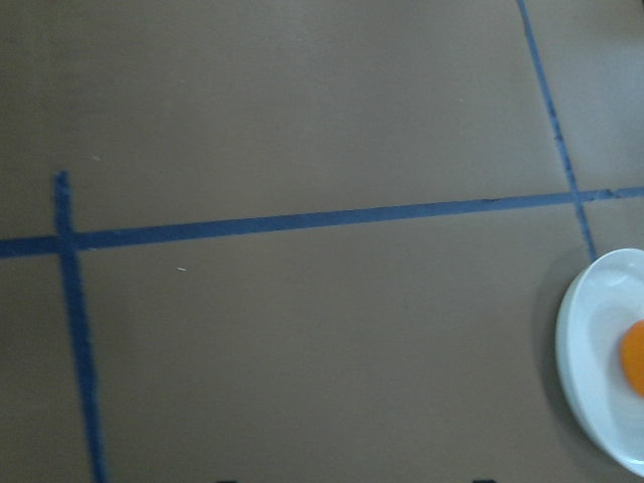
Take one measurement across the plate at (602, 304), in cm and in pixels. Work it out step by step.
Physical size ≈ 15.0 cm
Edges: (599, 258), (599, 447)
Apparent size = 447 - 258 = 189 px
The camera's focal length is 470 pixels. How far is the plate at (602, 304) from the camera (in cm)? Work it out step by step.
Distance from the camera = focal length × physical size / apparent size = 470 × 15.0 / 189 = 37.3 cm
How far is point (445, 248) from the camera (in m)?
0.355
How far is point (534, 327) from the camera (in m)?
0.372
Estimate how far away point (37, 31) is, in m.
0.269
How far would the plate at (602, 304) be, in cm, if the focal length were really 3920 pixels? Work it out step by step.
Distance from the camera = focal length × physical size / apparent size = 3920 × 15.0 / 189 = 311.1 cm
